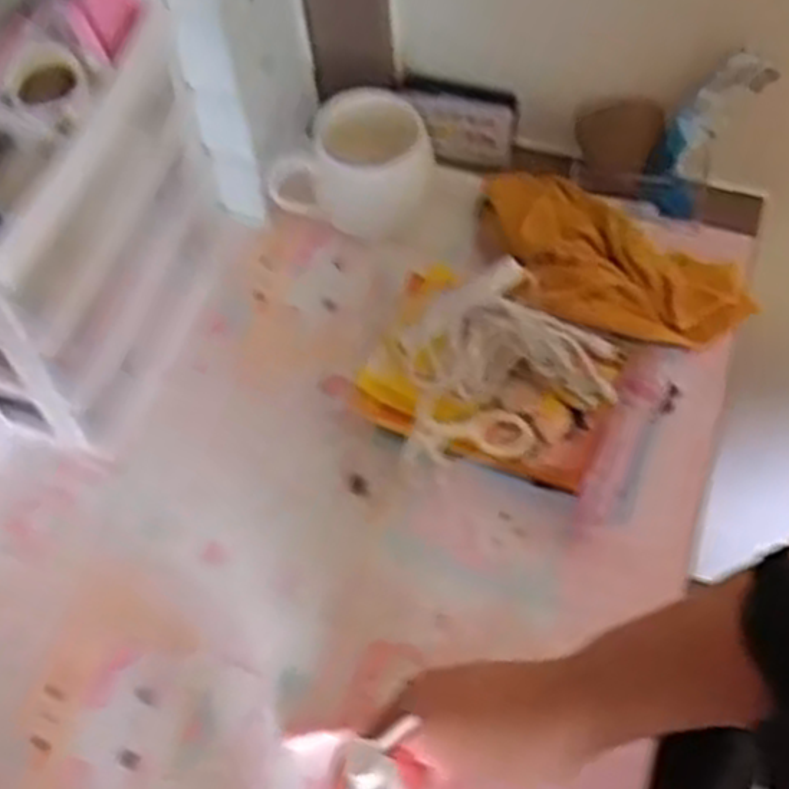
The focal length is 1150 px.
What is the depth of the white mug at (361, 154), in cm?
86.3
